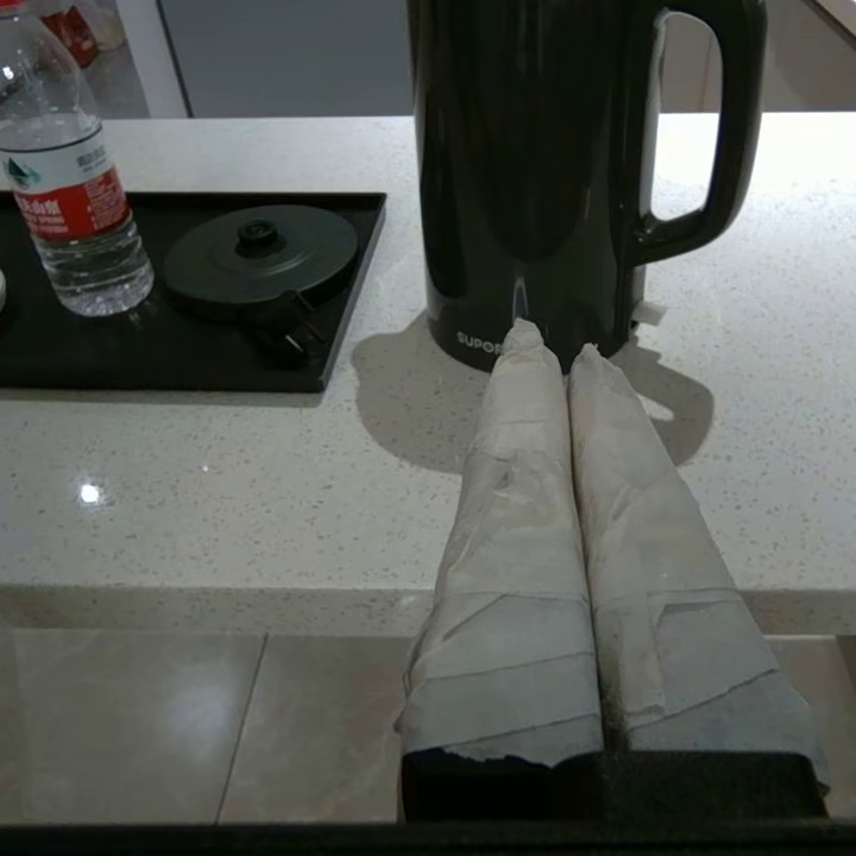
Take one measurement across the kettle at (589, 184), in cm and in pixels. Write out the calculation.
Real size: about 17.2 cm
Endpoints: (420, 184), (746, 184)
Apparent size = 746 - 420 = 326 px
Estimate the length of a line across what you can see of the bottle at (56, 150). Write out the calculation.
Real size: about 6.0 cm
Endpoints: (6, 172), (101, 131)
Apparent size = sqrt((101 - 6)^2 + (172 - 131)^2) = 103 px
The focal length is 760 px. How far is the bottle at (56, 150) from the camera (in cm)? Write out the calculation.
Depth = focal length * real size / apparent size = 760 * 6.0 / 103 = 44.3 cm
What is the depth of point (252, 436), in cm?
43.2
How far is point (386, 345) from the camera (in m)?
0.492
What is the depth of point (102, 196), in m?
0.475
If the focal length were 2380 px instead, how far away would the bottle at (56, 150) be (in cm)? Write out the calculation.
Depth = focal length * real size / apparent size = 2380 * 6.0 / 103 = 138.6 cm
